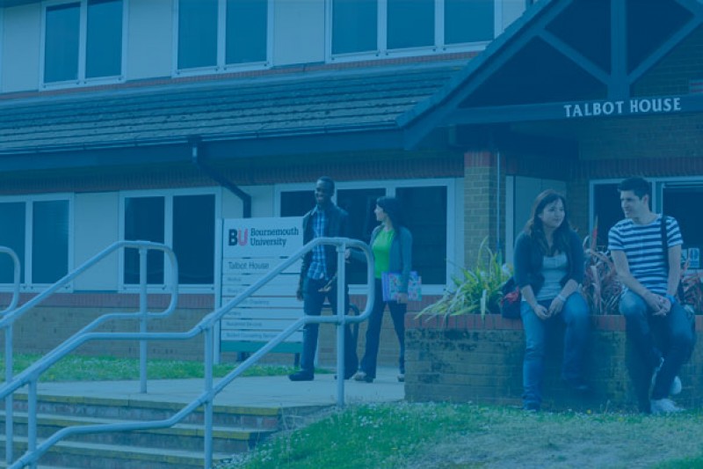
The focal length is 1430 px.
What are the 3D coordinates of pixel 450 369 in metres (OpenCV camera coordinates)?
(0.74, 1.01, 10.75)

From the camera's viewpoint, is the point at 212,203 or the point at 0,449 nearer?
the point at 0,449

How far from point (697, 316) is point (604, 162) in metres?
6.04

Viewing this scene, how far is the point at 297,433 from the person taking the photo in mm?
9820

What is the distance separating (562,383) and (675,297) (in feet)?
3.31

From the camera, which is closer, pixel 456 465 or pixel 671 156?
pixel 456 465

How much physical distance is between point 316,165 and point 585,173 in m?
3.33

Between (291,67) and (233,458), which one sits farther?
(291,67)

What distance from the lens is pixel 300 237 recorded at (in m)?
14.5

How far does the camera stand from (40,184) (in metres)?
20.4

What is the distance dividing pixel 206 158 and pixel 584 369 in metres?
8.28

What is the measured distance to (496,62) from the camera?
14031mm

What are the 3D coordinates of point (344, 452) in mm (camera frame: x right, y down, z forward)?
(-42, 1387, 9117)

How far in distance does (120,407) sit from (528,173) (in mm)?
6792

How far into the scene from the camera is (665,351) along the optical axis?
1011 centimetres

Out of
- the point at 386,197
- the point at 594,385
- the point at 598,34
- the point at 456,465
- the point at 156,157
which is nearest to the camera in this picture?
the point at 456,465

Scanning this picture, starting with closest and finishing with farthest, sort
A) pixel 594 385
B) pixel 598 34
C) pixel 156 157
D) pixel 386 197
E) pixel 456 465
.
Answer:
pixel 456 465
pixel 594 385
pixel 386 197
pixel 598 34
pixel 156 157

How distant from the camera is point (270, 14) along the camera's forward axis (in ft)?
62.2

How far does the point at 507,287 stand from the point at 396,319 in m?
2.26

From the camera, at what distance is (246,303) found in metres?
14.3

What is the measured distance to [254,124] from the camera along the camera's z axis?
17.4 meters

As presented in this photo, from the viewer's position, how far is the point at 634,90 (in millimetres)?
16156

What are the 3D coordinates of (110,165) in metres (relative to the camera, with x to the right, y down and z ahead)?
(-3.24, -0.92, 19.27)
